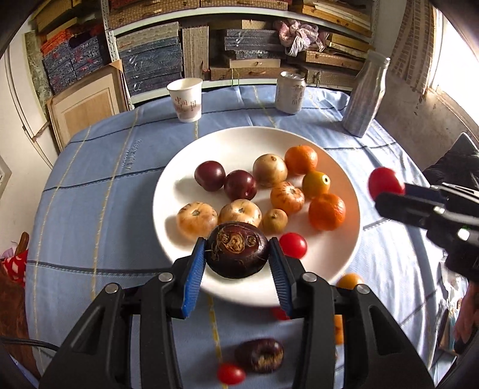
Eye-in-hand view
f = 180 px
Give me the width of the dark brown round fruit near (236, 250), please. Give it in metres.
0.039
How far is the paper cup near (185, 91) away from the small red tomato near (383, 179)? Give it in metres.
0.335
